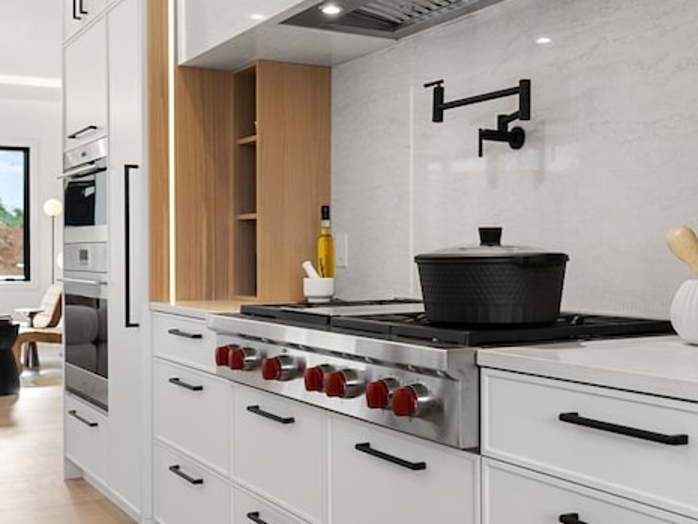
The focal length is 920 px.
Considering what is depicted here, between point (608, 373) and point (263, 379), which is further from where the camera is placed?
point (263, 379)

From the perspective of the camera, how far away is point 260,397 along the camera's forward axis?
2500mm

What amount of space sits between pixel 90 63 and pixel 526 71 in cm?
216

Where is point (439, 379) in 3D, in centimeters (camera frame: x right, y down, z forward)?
(17, 22, 172)

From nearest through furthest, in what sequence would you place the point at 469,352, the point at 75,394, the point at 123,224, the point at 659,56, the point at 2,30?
the point at 469,352
the point at 659,56
the point at 123,224
the point at 75,394
the point at 2,30

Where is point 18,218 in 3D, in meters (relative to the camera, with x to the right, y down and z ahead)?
(-3.73, -0.49, 10.23)

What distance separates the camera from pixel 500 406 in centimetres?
163

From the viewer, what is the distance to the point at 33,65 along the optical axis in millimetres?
8940

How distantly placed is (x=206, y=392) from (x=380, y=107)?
1.11 meters

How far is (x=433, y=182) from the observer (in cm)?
285

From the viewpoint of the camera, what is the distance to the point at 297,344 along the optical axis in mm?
2250

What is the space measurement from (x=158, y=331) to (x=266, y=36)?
1103mm

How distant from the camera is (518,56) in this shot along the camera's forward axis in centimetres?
251

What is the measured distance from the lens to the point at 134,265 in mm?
3388

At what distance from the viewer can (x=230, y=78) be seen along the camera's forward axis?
3.50 meters

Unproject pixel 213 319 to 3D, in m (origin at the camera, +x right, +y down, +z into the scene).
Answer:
(-0.40, 0.17, 2.68)

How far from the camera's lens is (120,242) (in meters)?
3.48

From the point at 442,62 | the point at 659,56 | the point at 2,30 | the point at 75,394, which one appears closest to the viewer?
the point at 659,56

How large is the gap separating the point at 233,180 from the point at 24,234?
7.49 m

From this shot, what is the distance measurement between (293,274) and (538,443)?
74.6 inches

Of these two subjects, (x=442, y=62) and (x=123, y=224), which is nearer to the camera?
(x=442, y=62)

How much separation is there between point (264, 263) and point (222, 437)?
75 centimetres
